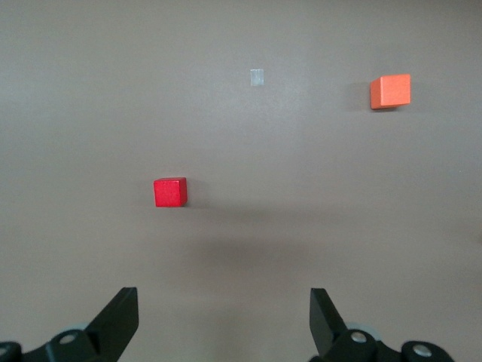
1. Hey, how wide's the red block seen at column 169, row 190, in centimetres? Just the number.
5.8
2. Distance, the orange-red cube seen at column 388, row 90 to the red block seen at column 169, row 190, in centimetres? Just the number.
42.6
